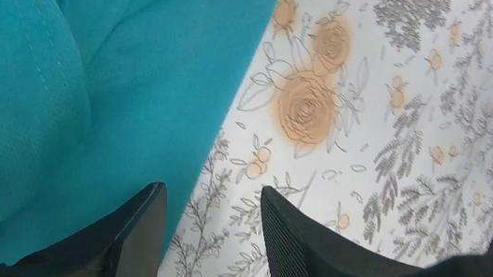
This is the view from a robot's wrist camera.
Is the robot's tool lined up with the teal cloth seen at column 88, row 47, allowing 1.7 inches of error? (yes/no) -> No.
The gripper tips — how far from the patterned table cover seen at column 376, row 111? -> 5.6 inches.
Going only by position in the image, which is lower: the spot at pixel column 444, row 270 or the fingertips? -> The spot at pixel column 444, row 270.
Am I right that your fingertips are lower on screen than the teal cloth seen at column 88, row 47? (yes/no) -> Yes.
